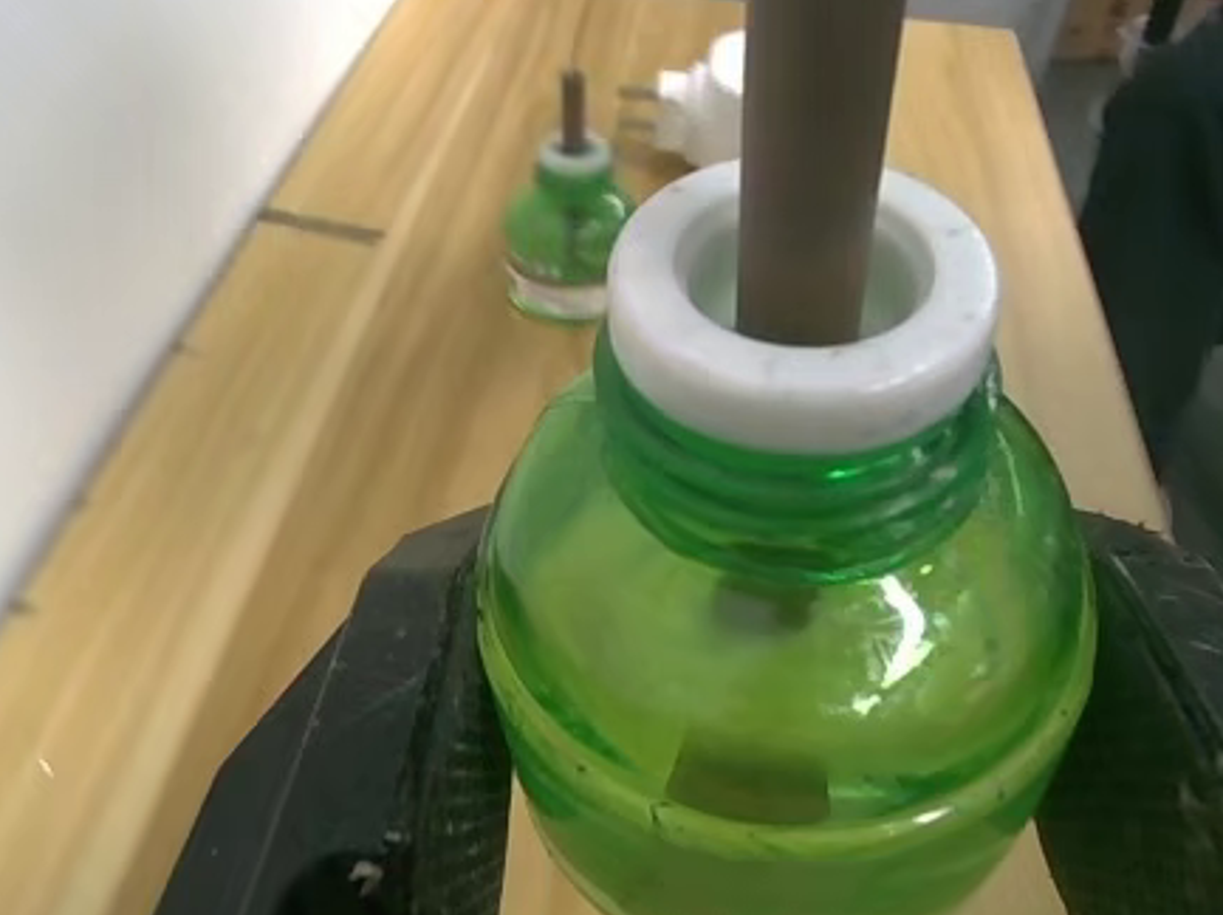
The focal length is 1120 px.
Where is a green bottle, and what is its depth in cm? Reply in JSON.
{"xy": [786, 574], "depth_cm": 6.3}
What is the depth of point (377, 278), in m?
0.353
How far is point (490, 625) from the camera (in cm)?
7.2
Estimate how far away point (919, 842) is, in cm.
6.7
